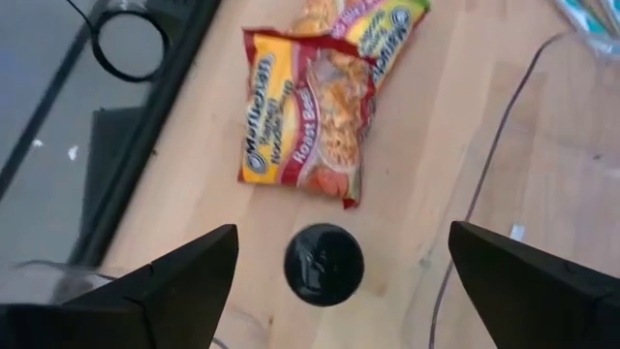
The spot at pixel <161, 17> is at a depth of 13.4 in.
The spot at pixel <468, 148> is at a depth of 11.4 in.
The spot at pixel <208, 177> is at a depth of 11.9 in.
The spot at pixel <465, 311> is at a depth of 10.1 in.
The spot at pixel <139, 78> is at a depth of 13.1 in.
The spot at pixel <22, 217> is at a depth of 12.3 in.
